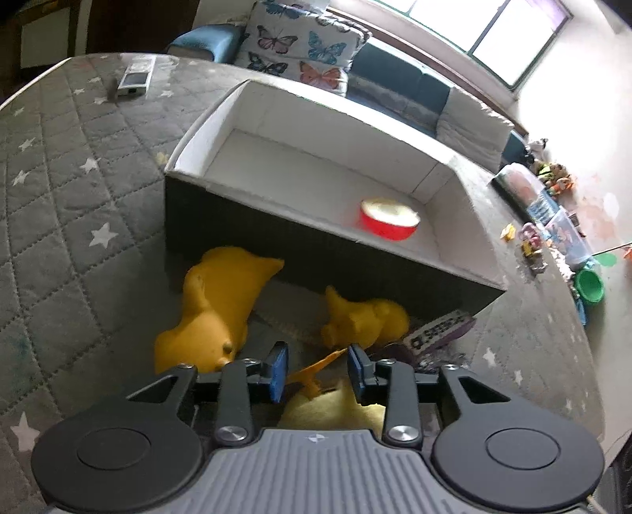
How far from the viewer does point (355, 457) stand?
5.4 cm

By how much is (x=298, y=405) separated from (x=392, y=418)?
0.09 metres

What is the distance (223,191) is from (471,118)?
82.56 inches

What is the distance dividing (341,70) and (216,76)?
1.21m

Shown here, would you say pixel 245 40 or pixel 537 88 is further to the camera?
pixel 537 88

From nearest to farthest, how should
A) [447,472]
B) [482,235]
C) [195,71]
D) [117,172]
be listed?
[447,472] < [117,172] < [482,235] < [195,71]

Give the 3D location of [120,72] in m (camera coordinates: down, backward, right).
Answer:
(-0.339, -0.308, -0.327)

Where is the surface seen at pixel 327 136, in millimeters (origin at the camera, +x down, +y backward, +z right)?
(-163, -309, 10)

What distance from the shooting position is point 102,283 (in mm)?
164

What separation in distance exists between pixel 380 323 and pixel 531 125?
298.4 centimetres

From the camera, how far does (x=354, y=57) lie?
1.39m

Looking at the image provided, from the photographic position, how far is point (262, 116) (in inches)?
11.34

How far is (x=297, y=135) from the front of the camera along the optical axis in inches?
12.13

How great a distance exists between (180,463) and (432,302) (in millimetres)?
229

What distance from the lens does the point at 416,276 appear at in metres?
0.20

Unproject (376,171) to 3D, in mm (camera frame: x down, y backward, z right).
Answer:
(-133, -343, 71)

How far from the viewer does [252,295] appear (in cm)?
16.7

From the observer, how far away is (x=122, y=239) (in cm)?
18.6

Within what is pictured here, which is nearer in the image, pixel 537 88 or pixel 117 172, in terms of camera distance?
pixel 117 172

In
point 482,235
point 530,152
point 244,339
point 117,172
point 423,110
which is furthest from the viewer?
point 530,152

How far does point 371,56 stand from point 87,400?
1.96 meters

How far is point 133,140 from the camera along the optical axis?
0.792 feet

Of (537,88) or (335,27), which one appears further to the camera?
(537,88)
